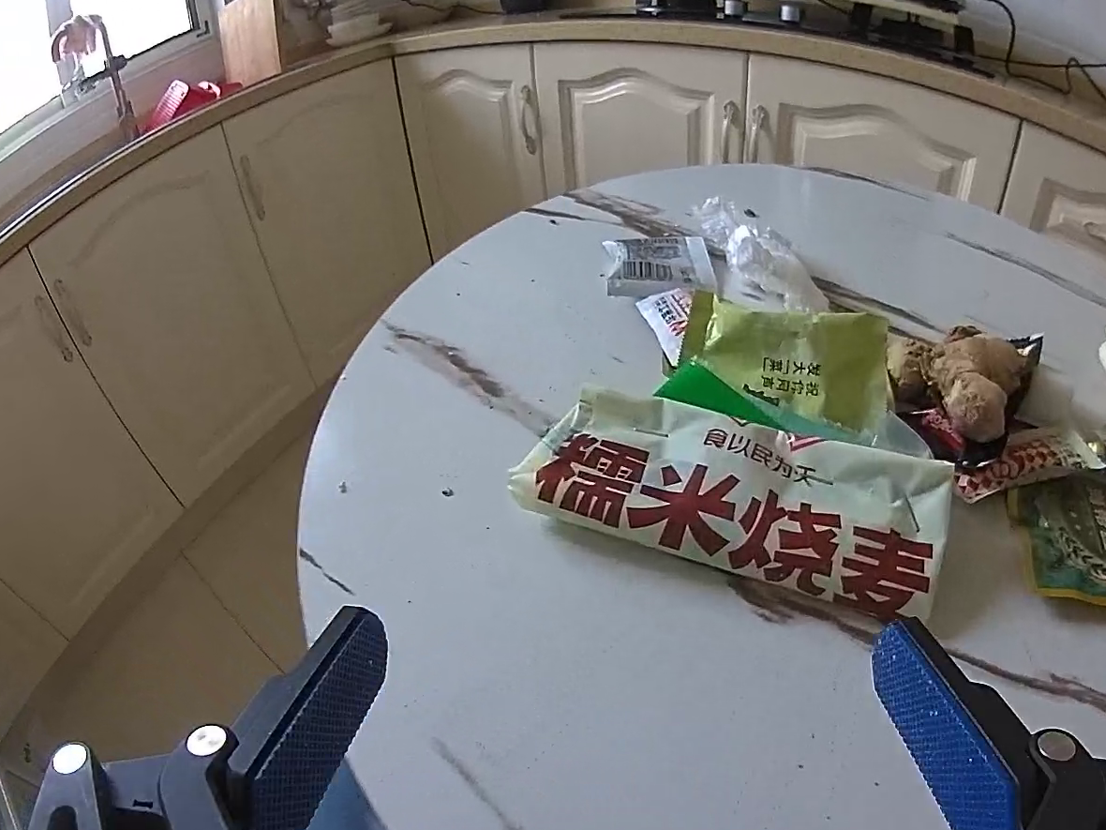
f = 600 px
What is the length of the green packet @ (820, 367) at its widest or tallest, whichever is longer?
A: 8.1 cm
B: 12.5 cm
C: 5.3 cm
A: 8.1 cm
